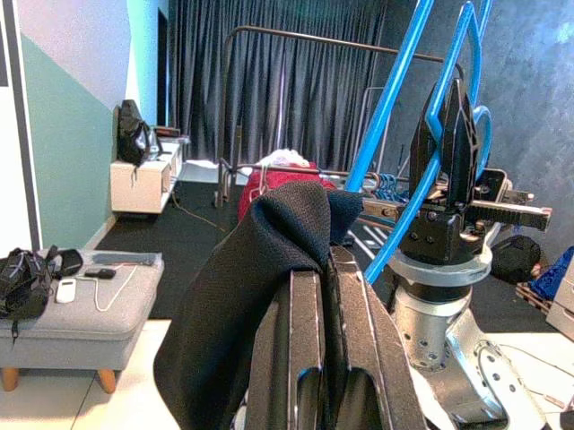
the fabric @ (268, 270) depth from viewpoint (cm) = 8.7
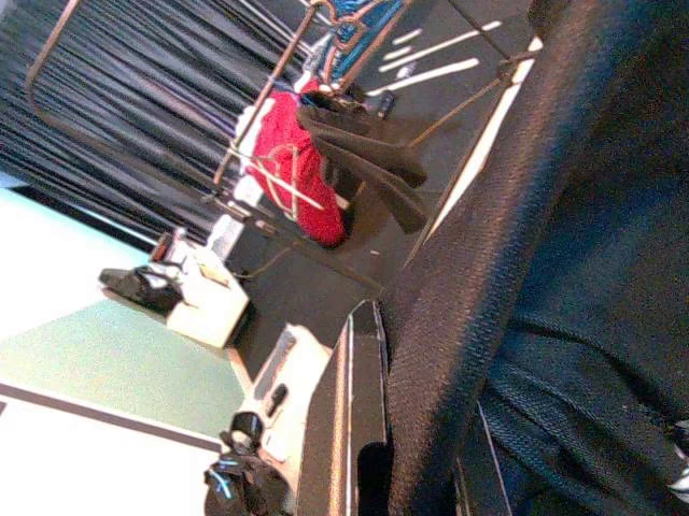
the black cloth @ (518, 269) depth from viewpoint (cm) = 6.4
